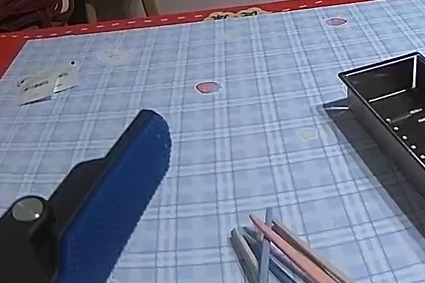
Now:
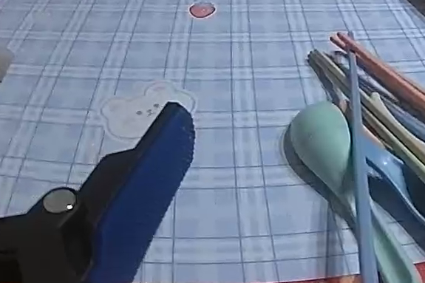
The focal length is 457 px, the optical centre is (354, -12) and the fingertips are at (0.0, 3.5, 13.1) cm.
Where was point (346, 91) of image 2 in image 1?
out of view
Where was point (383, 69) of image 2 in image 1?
[303, 249]
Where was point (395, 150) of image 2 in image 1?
out of view
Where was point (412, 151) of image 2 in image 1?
out of view
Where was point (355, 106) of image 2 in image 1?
out of view
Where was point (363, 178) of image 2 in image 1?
out of view
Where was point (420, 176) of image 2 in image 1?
out of view
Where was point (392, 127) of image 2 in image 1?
out of view
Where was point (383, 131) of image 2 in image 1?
out of view
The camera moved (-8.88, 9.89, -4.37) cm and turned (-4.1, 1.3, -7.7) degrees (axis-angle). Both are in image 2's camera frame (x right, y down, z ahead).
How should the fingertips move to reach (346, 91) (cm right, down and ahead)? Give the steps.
Match in image 1: out of view, so can't triangulate
Depth ≈ 31.7 cm
Right of the camera ≈ -0.6 cm
Down from the camera ≈ 7.3 cm
Offset = (right, down, depth) - fingertips = (-0.6, 7.3, 31.7) - (0.0, 3.5, 13.1) = (-0.6, 3.8, 18.6) cm
Would the fingertips close on that exact spot? no
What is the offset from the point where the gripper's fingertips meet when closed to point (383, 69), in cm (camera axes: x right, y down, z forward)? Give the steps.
Match in image 1: (303, 249)
Lens distortion: too large to triangulate
Depth ≈ 33.2 cm
Right of the camera = (x - centre x) · depth / focal length = (383 - 354) · 33.2 / 457 = 2.1 cm
Down from the camera = (y - centre y) · depth / focal length = (69 - (-12)) · 33.2 / 457 = 5.9 cm
Offset = (right, down, depth) - fingertips = (2.1, 5.9, 33.2) - (0.0, 3.5, 13.1) = (2.1, 2.4, 20.1) cm
Would the fingertips close on that exact spot? no
